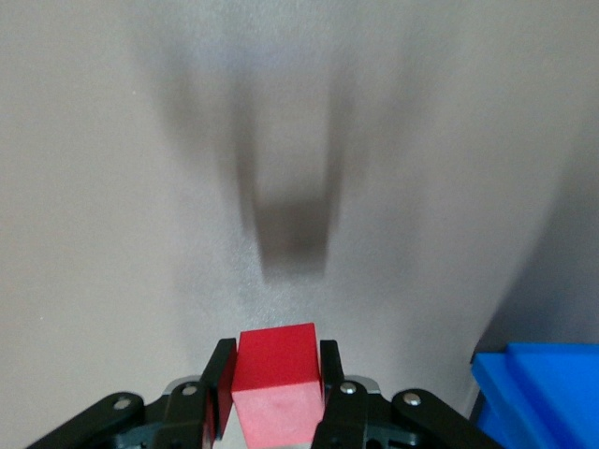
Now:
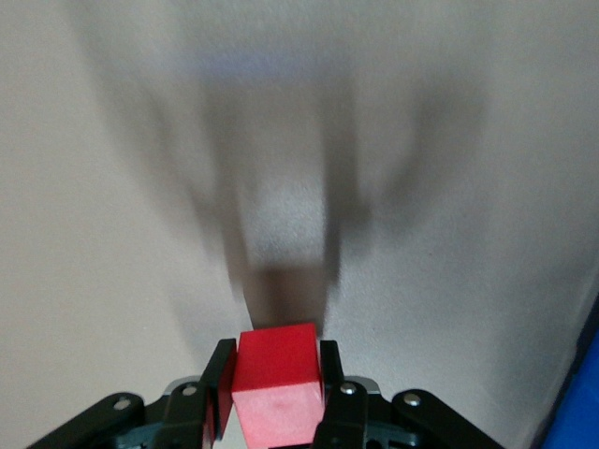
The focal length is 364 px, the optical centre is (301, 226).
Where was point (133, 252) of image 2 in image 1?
hidden
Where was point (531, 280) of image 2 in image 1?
hidden
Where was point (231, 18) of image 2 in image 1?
[258, 279]
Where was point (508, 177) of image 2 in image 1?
[412, 358]
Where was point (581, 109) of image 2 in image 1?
[450, 329]
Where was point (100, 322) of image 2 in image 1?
hidden
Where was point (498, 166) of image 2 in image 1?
[406, 352]
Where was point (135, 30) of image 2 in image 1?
[200, 281]
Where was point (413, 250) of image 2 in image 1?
hidden
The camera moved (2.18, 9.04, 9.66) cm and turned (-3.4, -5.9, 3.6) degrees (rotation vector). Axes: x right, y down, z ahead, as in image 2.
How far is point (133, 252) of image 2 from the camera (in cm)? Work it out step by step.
Same point in image 1: hidden, so can't triangulate
Depth ≈ 16.8 cm
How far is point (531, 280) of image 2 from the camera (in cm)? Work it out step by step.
Same point in image 1: hidden, so can't triangulate
Depth ≈ 17.1 cm
